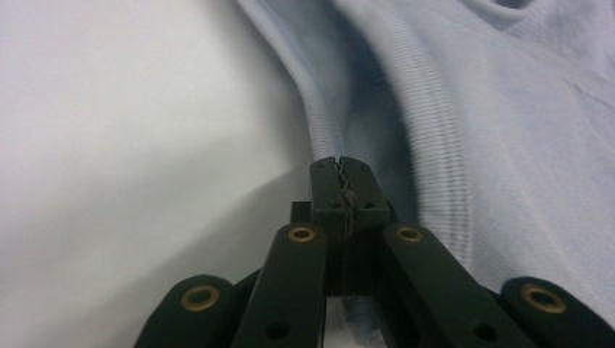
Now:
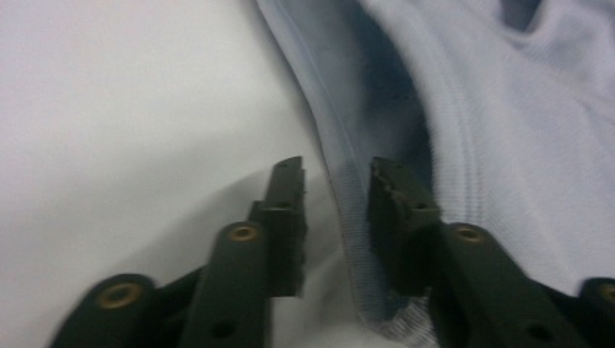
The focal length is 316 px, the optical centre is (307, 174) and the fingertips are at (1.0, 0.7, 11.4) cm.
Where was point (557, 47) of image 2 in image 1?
[557, 18]
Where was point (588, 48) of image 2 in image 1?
[587, 21]
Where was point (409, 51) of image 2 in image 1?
[381, 45]
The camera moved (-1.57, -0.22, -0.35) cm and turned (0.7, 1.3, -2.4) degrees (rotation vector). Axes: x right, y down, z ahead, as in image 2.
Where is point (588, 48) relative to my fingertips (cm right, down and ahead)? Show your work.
Match in image 1: (587, 21)
Lens distortion: small
Without the rotation = (587, 21) rotated by (-0.7, -1.3, 2.4) degrees = (579, 40)
Shift in x = 579 - 588 = -9 px, too small to triangulate
Depth ≈ 22.7 cm
Right of the camera ≈ 20.4 cm
Down from the camera ≈ -9.1 cm
From the fingertips = (right, down, depth) - fingertips = (20.4, -9.1, 22.7) - (1.0, 0.7, 11.4) = (19.4, -9.8, 11.3) cm
Between the fingers? no
